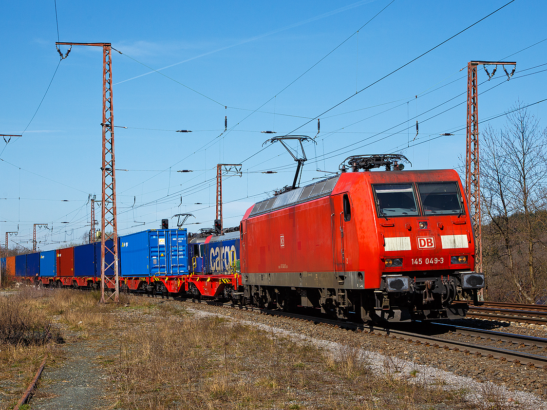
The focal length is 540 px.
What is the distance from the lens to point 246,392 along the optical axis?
24.6ft

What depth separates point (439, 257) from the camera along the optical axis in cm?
1212

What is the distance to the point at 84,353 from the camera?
11.9m

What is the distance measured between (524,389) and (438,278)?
473 centimetres

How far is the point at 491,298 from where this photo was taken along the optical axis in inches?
1149

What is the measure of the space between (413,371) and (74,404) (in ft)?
16.7

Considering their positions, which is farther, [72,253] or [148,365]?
[72,253]

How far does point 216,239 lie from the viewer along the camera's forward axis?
27.6 metres

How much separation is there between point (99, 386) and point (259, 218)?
11279mm

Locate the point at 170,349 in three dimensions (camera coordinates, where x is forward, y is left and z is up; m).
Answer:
(11.37, 2.17, -3.03)

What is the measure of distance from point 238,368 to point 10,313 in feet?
28.9

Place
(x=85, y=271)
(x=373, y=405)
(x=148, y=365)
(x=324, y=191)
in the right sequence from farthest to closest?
(x=85, y=271)
(x=324, y=191)
(x=148, y=365)
(x=373, y=405)

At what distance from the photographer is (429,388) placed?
7.46m

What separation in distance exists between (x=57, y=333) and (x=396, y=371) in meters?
9.67

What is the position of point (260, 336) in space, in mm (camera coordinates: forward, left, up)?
(13208, 309, -3211)

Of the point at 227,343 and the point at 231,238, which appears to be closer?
the point at 227,343

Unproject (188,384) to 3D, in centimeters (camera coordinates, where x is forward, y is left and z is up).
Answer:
(818, 129, -271)

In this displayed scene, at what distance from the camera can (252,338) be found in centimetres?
1306

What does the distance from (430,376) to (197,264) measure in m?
22.7

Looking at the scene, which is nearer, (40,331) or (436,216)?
(436,216)

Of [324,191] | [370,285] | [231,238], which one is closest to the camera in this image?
[370,285]

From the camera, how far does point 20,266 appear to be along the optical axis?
5953 centimetres

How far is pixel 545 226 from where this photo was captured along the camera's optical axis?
2632cm
